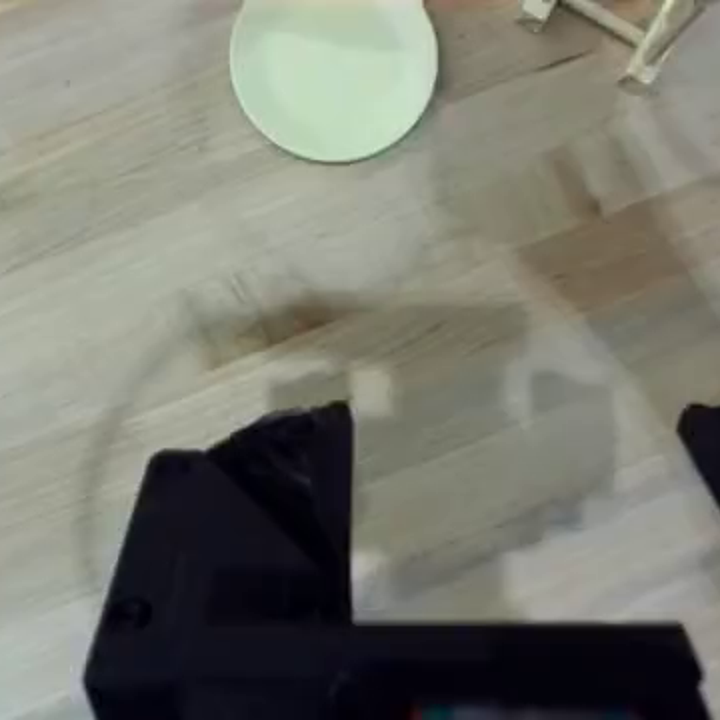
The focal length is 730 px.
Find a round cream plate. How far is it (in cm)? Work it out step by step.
Location: (333, 59)
Endpoints: (233, 81), (435, 81)
Size in pixels = 435 - 233 = 202 px
True size: about 11.2 cm
Distance from the camera = focal length * true size / size in pixels = 730 * 11.2 / 202 = 40.5 cm
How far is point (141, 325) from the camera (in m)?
0.41
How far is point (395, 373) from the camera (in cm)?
40.8
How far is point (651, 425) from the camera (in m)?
0.41
